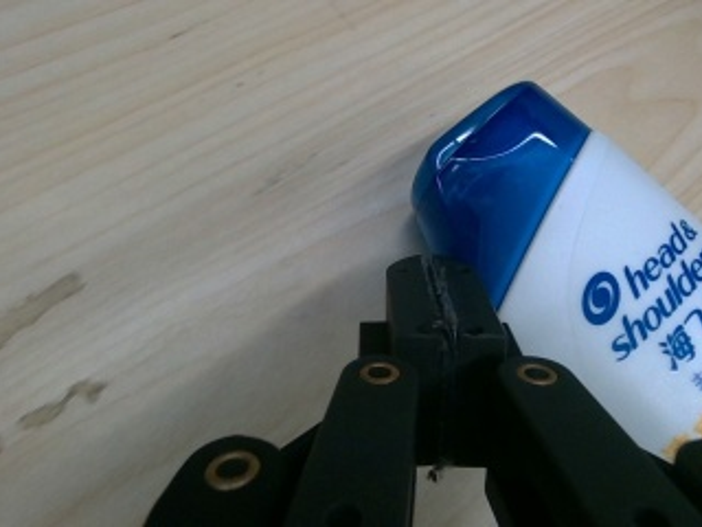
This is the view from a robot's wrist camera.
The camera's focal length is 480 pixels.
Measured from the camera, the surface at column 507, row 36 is 6 in away.
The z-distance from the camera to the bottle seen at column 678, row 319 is 4 in.
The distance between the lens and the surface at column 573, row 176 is 4 in.
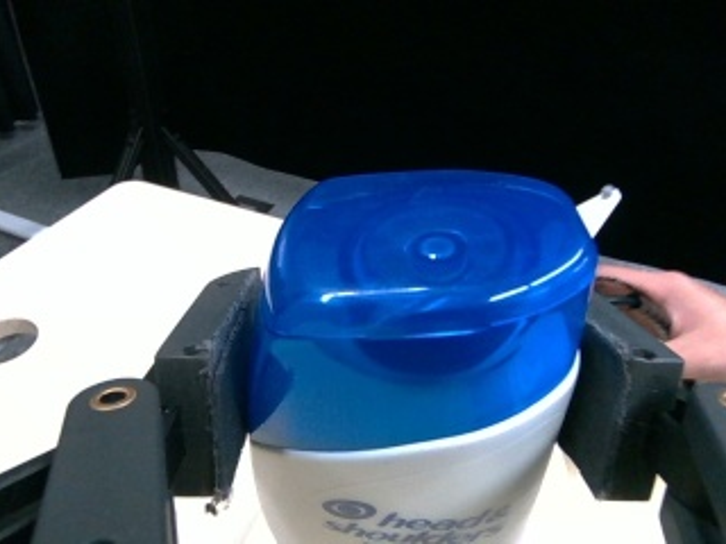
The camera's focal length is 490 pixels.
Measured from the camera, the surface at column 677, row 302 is 13 in away.
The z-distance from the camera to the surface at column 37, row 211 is 62 in.
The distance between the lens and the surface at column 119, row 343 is 15 in.
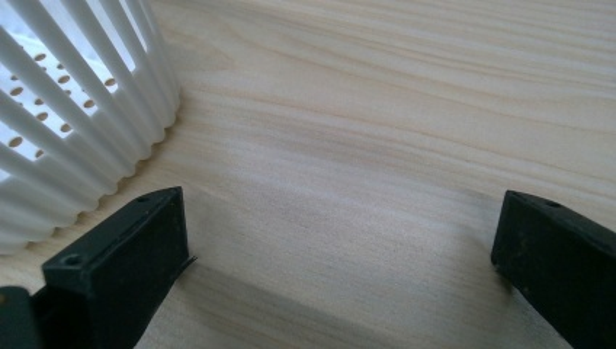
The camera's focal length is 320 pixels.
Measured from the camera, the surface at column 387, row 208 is 5 in away.
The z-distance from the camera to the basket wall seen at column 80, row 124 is 4 in.
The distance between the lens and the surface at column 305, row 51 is 6 in.
